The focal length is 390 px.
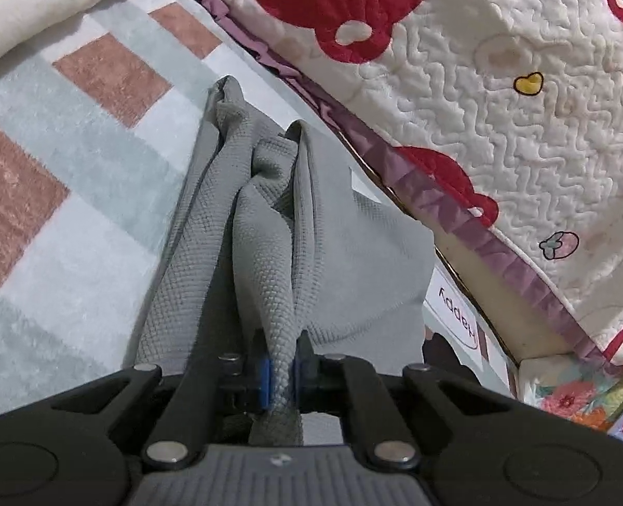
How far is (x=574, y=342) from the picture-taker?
2.170 feet

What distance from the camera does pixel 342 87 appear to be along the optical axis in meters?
0.427

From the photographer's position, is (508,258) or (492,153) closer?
(492,153)

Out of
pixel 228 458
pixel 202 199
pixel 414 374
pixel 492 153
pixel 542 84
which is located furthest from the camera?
pixel 492 153

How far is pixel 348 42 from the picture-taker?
386 mm

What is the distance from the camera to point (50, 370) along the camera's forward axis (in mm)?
123

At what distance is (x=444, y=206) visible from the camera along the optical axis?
0.527 metres

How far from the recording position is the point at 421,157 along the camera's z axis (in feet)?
1.577

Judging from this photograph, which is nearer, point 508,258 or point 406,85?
point 406,85

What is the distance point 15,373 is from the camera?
0.111 m

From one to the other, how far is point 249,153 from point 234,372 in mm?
164

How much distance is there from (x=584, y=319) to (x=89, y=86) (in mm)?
851

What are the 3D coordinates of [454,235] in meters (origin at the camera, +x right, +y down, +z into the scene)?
(0.218, -0.026, 0.562)

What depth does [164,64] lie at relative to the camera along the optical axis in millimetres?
261

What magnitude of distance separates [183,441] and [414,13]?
43.9 centimetres

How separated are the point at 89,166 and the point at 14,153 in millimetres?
44

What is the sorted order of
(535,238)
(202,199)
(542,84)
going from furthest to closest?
1. (535,238)
2. (542,84)
3. (202,199)

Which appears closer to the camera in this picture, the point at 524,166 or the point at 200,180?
the point at 200,180

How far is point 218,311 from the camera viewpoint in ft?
0.568

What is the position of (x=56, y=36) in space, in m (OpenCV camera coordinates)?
(-0.164, -0.143, 0.183)

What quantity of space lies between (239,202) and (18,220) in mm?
114

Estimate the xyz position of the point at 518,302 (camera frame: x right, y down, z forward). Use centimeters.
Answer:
(38.4, 9.2, 63.9)
